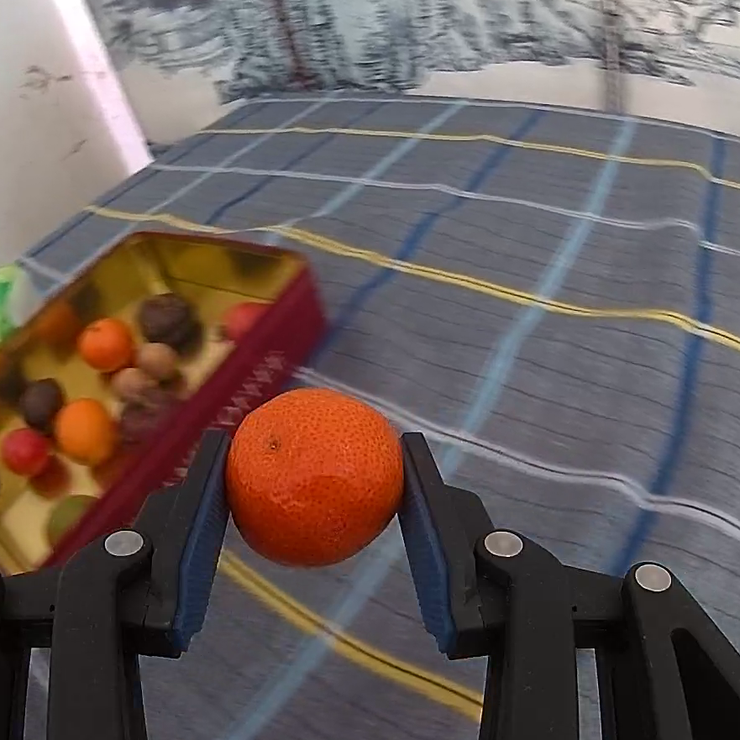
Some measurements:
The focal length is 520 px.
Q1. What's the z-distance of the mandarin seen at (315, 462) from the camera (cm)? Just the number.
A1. 9.8

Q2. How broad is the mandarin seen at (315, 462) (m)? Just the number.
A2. 0.036

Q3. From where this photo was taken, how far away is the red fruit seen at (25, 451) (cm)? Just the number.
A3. 26.9

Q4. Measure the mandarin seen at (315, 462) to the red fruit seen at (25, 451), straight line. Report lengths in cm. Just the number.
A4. 25.0

